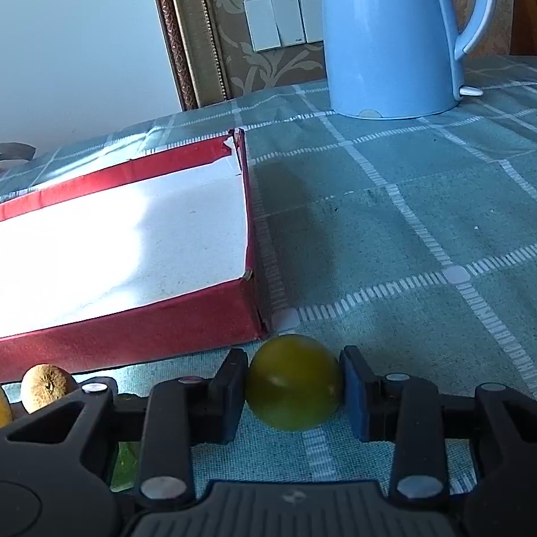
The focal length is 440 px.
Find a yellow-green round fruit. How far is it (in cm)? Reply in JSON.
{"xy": [295, 378], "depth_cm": 12.3}
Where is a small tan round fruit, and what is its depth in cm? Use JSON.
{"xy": [45, 383], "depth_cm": 16.0}
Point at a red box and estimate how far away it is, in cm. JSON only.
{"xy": [129, 262], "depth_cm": 26.8}
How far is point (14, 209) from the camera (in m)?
0.33
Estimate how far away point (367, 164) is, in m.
0.34
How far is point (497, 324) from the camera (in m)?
0.18
